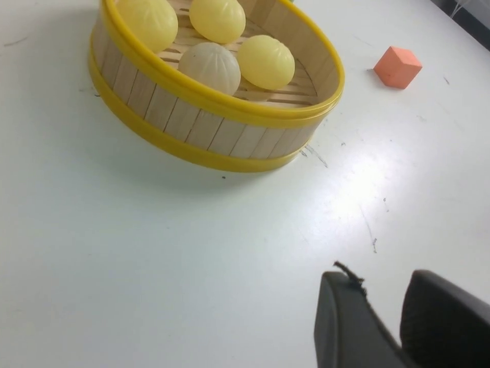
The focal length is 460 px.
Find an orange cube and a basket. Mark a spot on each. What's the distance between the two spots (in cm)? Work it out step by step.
Orange cube: pixel (398, 67), depth ≈ 56.7 cm
Basket: pixel (242, 132), depth ≈ 35.0 cm
Difference across the image ≈ 23.6 cm
Depth difference = 56.7 - 35.0 = 21.7 cm
Total distance = sqrt(difference across the image^2 + depth difference^2) = sqrt(23.6^2 + 21.7^2) = 32.1 cm
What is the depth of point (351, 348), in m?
0.085
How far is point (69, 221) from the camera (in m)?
0.295
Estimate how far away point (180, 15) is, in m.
0.459
